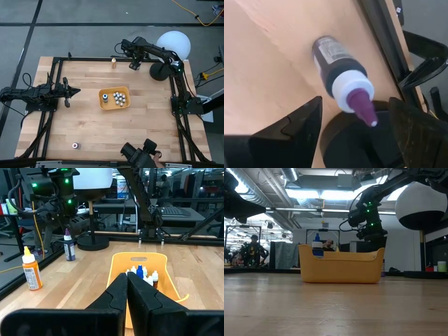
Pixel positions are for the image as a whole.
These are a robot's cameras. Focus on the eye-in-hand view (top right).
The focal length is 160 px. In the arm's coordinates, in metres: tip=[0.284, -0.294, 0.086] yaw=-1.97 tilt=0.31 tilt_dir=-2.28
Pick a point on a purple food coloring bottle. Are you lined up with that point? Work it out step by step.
Purple food coloring bottle: at (341, 77)
Where the gripper would land: (356, 106)
Offset right in the picture ~ -0.008 m
Offset up in the picture ~ 0.019 m
Picture right, in the arm's axes = (cos(yaw), sin(yaw)) = (cos(-1.97), sin(-1.97)) = (-0.389, -0.921)
Picture up, in the arm's axes = (-sin(yaw), cos(yaw)) = (0.921, -0.389)
Move = offset right * picture right + offset up * picture up = -0.008 * (-0.389, -0.921) + 0.019 * (0.921, -0.389) = (0.021, 0.000) m
Target = tip + move = (0.284, -0.294) + (0.021, 0.000) = (0.305, -0.294) m
Distance to move = sqrt(0.021**2 + 0.000**2) = 0.021 m
Lined up (within 0.02 m)? 0.021 >= 0.02, so no
